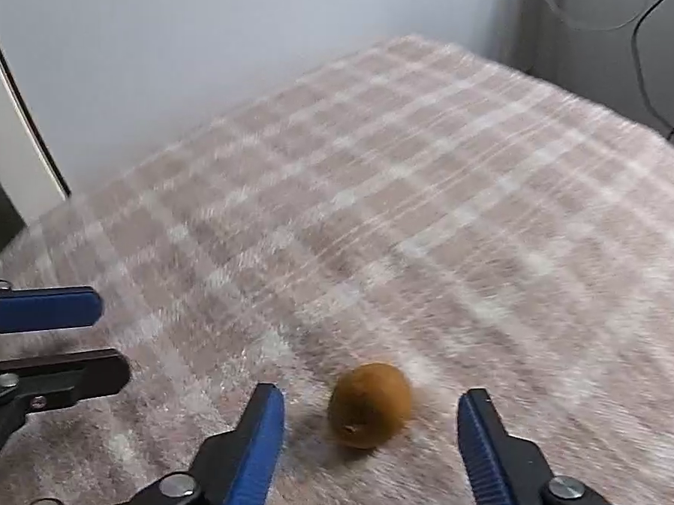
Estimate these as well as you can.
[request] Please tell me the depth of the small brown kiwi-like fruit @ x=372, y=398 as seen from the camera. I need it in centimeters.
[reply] The small brown kiwi-like fruit @ x=372, y=398 sits about 14.3cm away.
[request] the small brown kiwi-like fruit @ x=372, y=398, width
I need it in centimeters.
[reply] Maybe 2.7cm.
